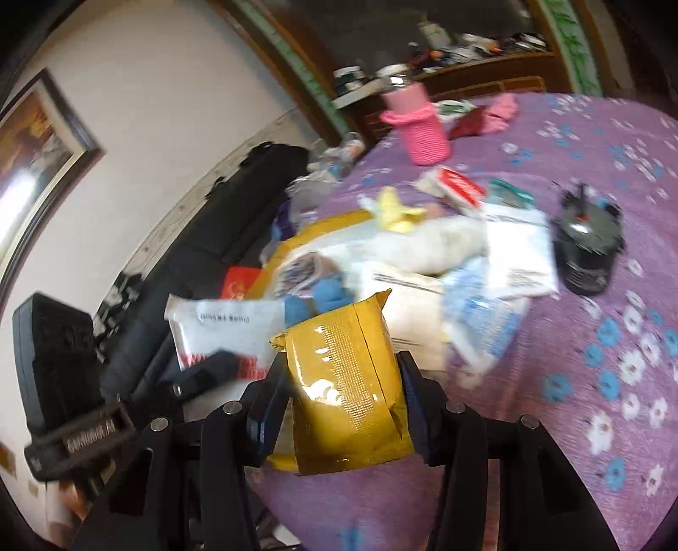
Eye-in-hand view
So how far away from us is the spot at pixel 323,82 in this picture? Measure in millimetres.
1148 mm
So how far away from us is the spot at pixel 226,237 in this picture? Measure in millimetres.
1147 mm
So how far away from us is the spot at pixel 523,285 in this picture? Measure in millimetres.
163 mm
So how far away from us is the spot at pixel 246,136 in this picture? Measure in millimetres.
1387 mm
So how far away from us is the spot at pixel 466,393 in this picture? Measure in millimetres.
160 mm
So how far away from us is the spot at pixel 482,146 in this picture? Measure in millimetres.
352 mm
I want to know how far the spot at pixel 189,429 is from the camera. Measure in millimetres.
67 mm
